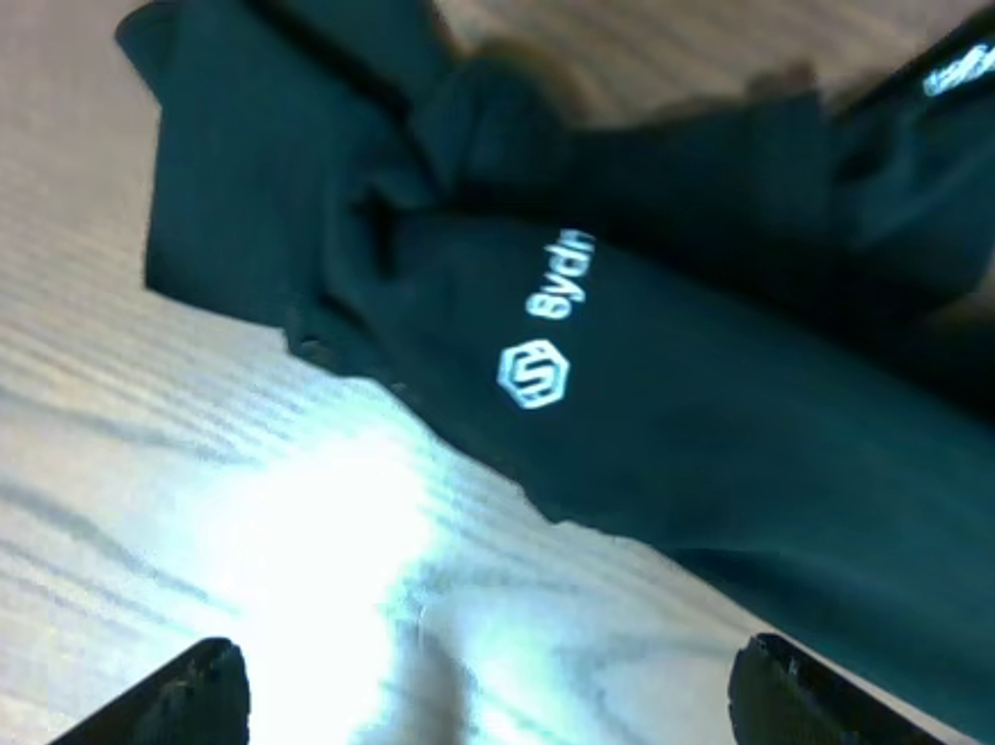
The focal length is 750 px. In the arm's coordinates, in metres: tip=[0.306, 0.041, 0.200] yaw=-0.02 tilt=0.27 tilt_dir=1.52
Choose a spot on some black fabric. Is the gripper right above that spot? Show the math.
Black fabric: at (392, 215)
Spot straight below the gripper: (486, 415)
Error right in the image ≈ -0.035 m
Error up in the image ≈ 0.071 m
Image right, in the arm's axes = (cos(yaw), sin(yaw)) = (cos(-0.02), sin(-0.02)) = (1.000, -0.020)
Image up, in the arm's axes = (-sin(yaw), cos(yaw)) = (0.020, 1.000)
Move = error right * image right + error up * image up = -0.035 * (1.000, -0.020) + 0.071 * (0.020, 1.000) = (-0.034, 0.072) m
New position = tip + move = (0.306, 0.041) + (-0.034, 0.072) = (0.272, 0.113) m
Length of the move = sqrt((-0.034)^2 + 0.072^2) = 0.080 m
Lined up (within 0.02 m)? 0.080 >= 0.02, so no
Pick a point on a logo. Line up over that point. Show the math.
Logo: at (529, 366)
Spot straight below the gripper: (486, 415)
Error right in the image ≈ 0.015 m
Error up in the image ≈ 0.019 m
Image right, in the arm's axes = (cos(yaw), sin(yaw)) = (cos(-0.02), sin(-0.02)) = (1.000, -0.020)
Image up, in the arm's axes = (-sin(yaw), cos(yaw)) = (0.020, 1.000)
Move = error right * image right + error up * image up = 0.015 * (1.000, -0.020) + 0.019 * (0.020, 1.000) = (0.015, 0.019) m
New position = tip + move = (0.306, 0.041) + (0.015, 0.019) = (0.321, 0.060) m
Length of the move = sqrt(0.015^2 + 0.019^2) = 0.024 m
Lined up before the move (within 0.02 m)? 0.024 >= 0.02, so no
